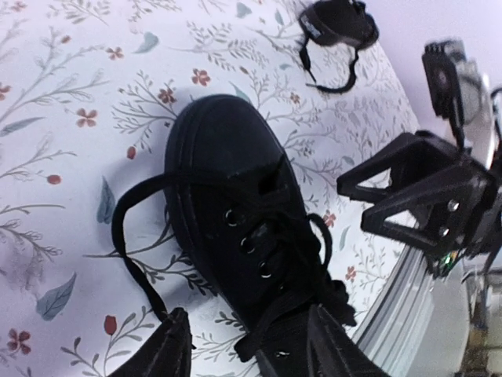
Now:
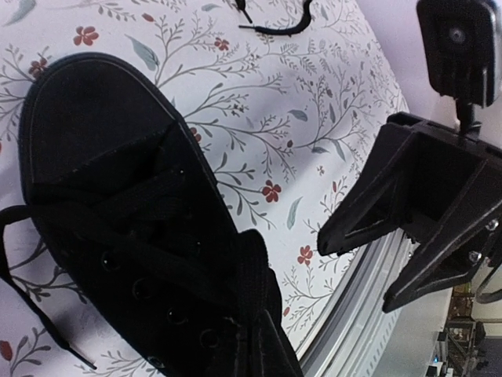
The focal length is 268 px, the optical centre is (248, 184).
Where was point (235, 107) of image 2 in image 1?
[306, 150]
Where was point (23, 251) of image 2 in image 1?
[146, 239]
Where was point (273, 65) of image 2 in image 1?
[330, 118]
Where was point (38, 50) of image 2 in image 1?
[165, 81]
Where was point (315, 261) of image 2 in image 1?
[357, 280]
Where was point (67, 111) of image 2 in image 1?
[224, 134]
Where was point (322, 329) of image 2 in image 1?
[360, 341]
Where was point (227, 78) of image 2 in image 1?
[299, 127]
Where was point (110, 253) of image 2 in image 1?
[247, 239]
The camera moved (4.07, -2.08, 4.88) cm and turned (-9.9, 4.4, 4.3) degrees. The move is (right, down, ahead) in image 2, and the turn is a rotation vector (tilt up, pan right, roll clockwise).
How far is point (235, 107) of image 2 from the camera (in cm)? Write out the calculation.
Same point in image 1: (306, 150)
Lens distortion: small
Without the rotation = (306, 150) rotated by (9.9, -4.4, -4.3) degrees = (282, 99)
Parallax in x = 282 - 235 = 47 px
Pixels from centre = 282 - 248 = 34 px
Depth = (focal length * move right - pixels from centre * move ahead) / parallax = (268 * 4.07 - 34 * 4.88) / 47 = (1090.76 - 165.92) / 47 = 924.84 / 47 = 19.7 cm
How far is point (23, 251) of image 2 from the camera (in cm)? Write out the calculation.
Same point in image 1: (146, 239)
Lens distortion: too large to triangulate
Depth: about 9.4 cm
